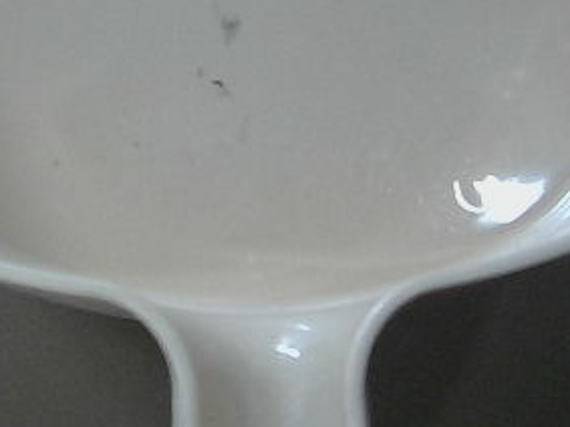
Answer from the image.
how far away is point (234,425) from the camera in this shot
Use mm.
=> ~157 millimeters
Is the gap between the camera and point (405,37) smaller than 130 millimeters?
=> no
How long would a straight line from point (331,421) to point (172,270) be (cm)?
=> ~9.4 centimeters
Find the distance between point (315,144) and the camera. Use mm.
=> ~254 millimeters
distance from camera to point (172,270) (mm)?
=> ~241 millimeters
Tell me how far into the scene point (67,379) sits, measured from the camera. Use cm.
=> ~25.7 centimeters
